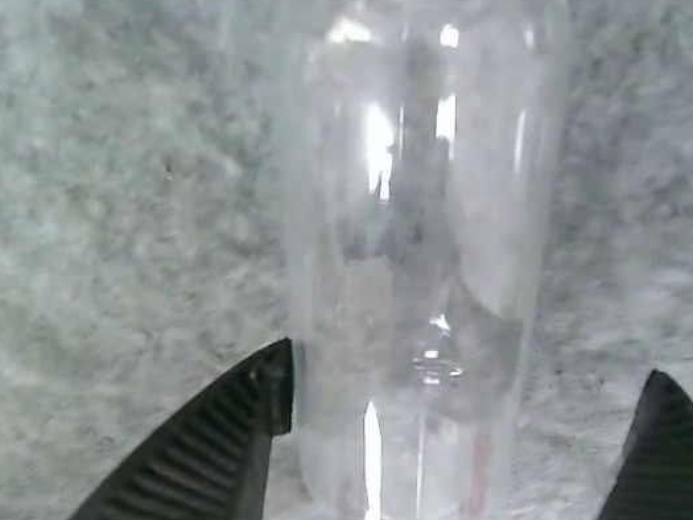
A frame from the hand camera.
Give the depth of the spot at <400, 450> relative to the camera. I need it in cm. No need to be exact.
around 13 cm
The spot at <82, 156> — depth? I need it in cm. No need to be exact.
around 12 cm
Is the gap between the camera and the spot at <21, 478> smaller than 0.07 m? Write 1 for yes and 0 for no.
0
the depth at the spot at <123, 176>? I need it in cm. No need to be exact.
around 12 cm
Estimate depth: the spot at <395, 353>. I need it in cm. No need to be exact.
around 12 cm
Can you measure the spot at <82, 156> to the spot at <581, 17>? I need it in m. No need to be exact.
around 0.10 m
